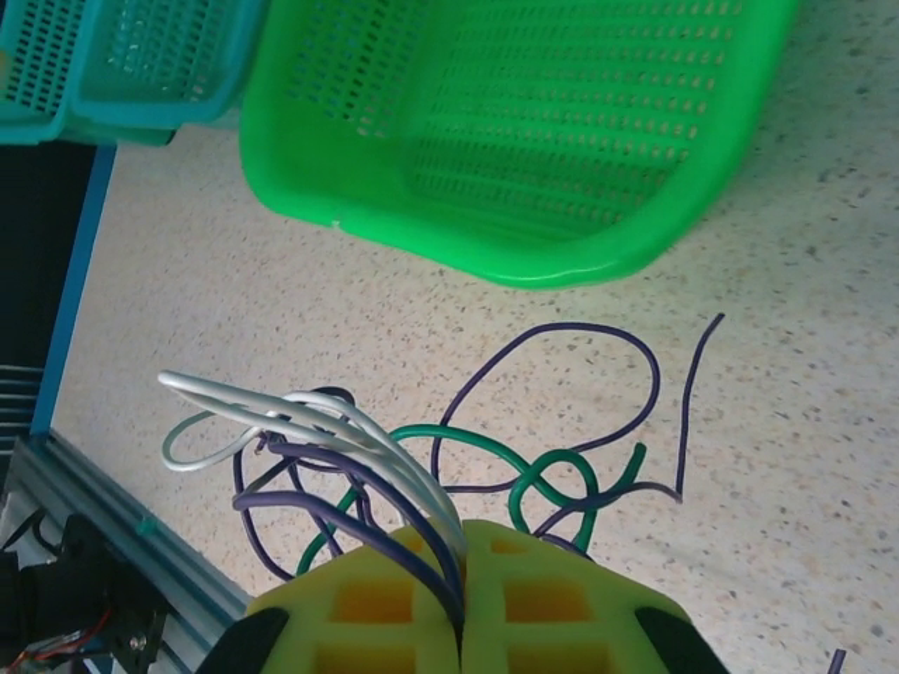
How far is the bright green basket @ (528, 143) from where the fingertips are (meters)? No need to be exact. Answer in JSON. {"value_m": 0.26}
